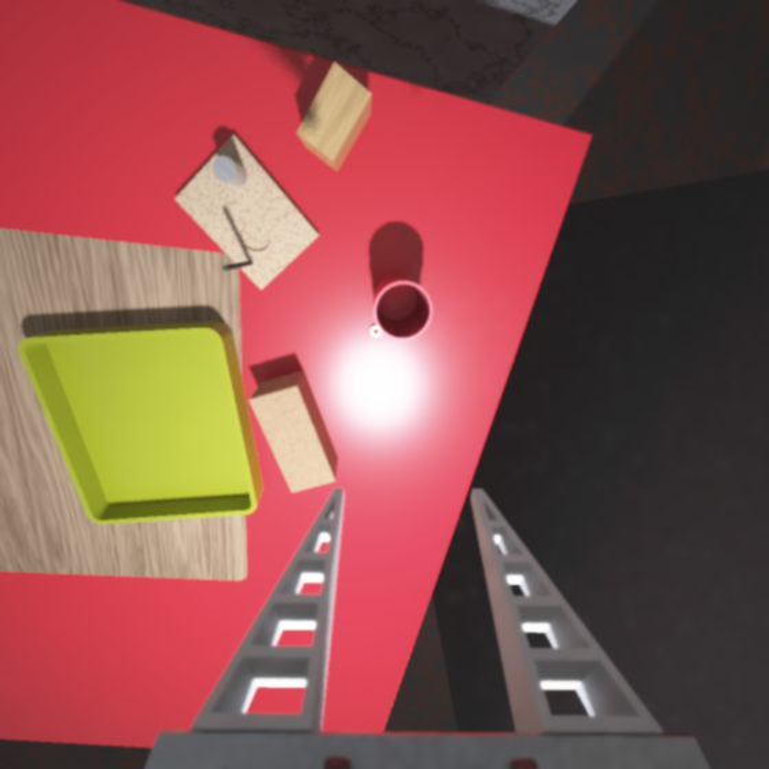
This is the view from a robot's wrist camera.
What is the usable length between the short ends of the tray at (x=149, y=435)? 19.3 cm
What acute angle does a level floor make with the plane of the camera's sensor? 21 deg
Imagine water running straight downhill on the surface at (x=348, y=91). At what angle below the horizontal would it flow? 0 deg
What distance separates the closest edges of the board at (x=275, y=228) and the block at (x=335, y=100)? 3.8 cm
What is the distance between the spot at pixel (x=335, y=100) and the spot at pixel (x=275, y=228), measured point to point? 10.6 cm
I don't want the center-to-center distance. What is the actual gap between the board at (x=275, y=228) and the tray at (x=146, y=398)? 5.0 cm
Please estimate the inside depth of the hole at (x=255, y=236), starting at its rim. 0.3 cm
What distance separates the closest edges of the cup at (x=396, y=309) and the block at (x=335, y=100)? 9.5 cm
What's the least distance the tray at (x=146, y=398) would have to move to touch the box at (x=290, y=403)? 1.8 cm
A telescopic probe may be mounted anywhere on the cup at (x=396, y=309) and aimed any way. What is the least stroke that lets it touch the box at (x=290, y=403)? 9.3 cm
